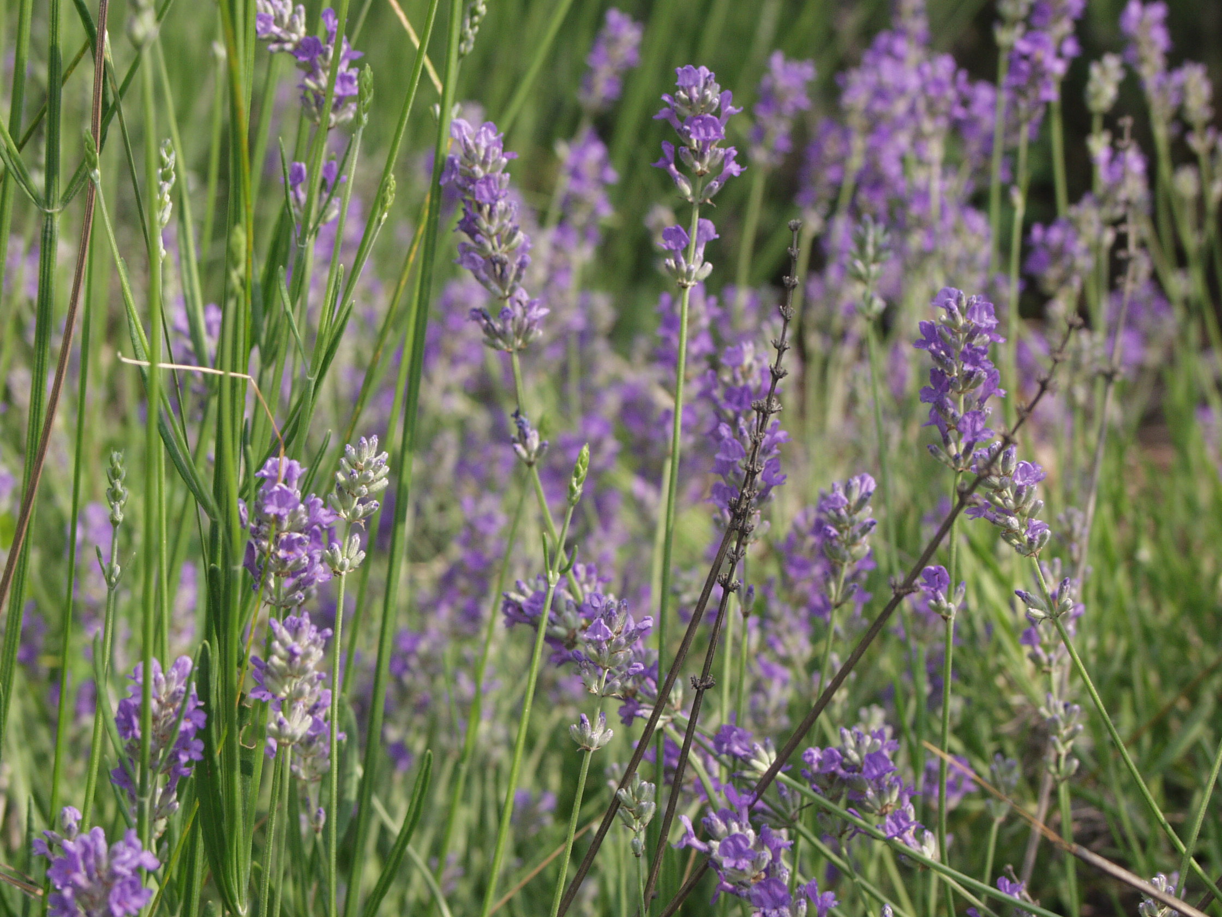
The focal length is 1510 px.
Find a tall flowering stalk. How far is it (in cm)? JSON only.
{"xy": [688, 261], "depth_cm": 31.9}
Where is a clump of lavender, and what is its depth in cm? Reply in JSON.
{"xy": [492, 235], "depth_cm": 33.0}
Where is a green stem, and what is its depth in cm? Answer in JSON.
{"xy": [148, 445], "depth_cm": 25.7}
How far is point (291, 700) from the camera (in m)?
0.288
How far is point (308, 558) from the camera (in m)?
0.292
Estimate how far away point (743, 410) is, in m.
0.372
